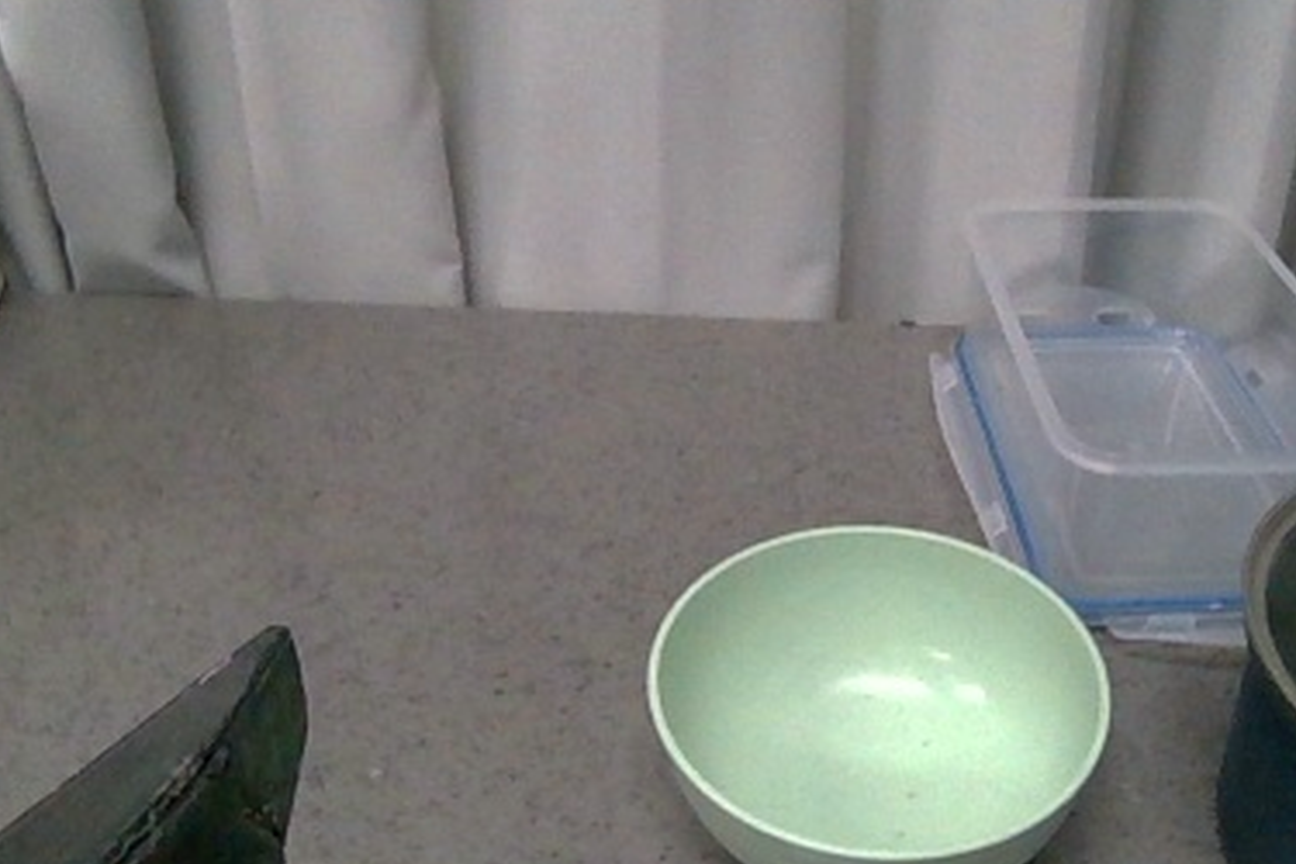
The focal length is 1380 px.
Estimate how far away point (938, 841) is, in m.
0.414
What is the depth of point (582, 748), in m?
0.455
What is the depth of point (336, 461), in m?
0.602
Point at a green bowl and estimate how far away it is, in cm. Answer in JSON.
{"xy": [879, 699], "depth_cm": 45.9}
